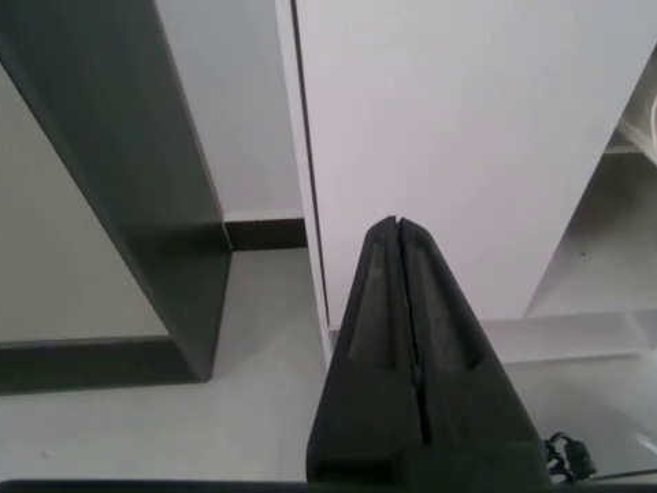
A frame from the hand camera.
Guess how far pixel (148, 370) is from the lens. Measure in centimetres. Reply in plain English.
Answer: It's about 64.1 centimeters away.
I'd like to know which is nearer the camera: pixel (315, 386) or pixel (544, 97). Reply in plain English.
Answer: Should be pixel (544, 97).
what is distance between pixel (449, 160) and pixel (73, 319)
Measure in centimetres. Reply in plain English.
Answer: Approximately 44.1 centimeters.
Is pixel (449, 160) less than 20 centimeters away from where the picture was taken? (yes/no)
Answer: No.
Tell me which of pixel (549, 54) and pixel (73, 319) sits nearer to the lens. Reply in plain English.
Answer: I'd say pixel (549, 54).
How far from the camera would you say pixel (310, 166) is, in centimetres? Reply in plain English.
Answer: Close to 37.7 centimeters.
